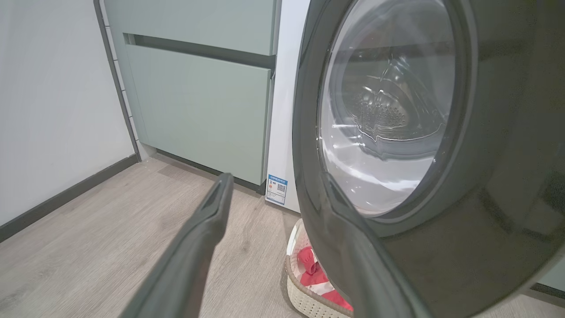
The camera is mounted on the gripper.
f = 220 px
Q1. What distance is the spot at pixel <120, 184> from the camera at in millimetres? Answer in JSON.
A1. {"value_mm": 834}

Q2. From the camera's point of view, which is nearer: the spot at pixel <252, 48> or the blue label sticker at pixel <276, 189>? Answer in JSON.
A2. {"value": "spot at pixel <252, 48>"}

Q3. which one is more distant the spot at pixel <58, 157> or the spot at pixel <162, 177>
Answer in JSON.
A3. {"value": "spot at pixel <162, 177>"}

